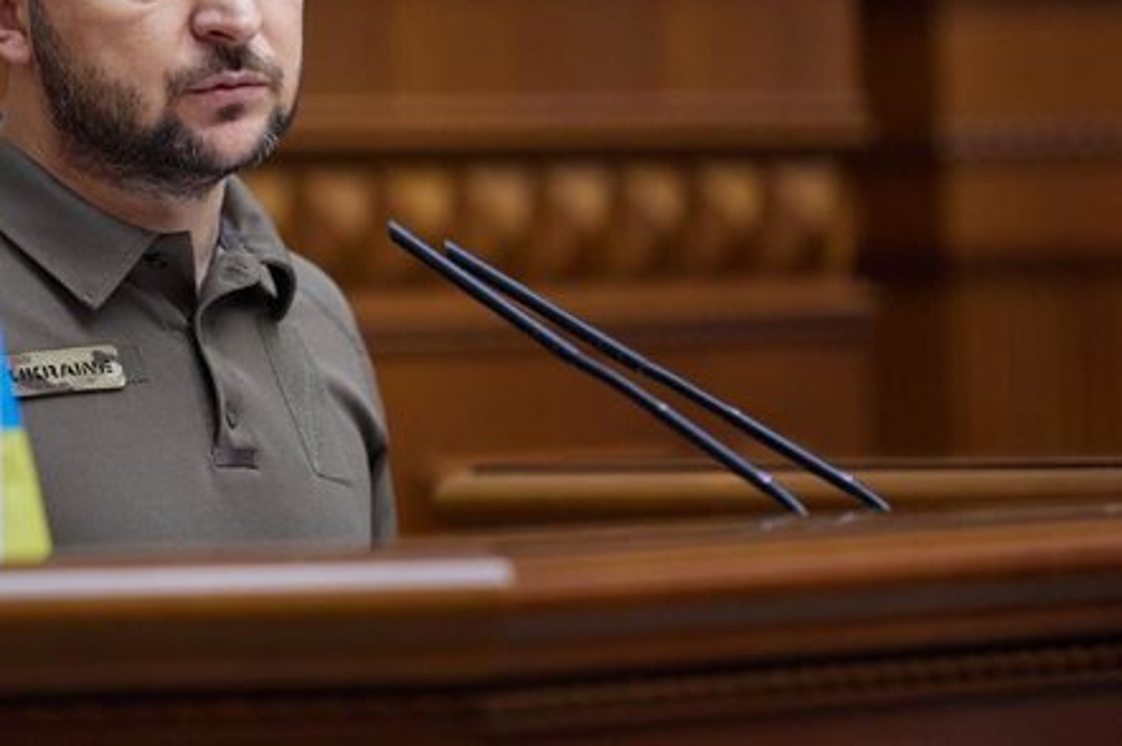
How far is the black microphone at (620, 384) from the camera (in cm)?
479.7
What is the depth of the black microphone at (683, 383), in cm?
480.6
